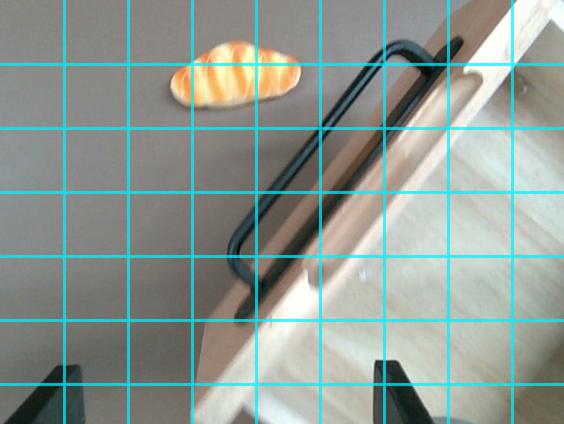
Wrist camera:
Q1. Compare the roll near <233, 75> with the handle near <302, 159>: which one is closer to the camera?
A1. handle

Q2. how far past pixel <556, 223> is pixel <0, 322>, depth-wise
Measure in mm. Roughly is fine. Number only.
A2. 148

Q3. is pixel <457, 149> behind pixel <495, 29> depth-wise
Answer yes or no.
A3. Yes.

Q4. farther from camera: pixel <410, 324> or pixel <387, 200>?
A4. pixel <410, 324>

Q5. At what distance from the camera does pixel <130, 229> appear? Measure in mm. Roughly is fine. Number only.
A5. 519

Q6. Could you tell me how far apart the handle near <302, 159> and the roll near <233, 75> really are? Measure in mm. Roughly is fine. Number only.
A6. 242

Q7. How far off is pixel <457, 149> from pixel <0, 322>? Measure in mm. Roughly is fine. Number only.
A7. 479

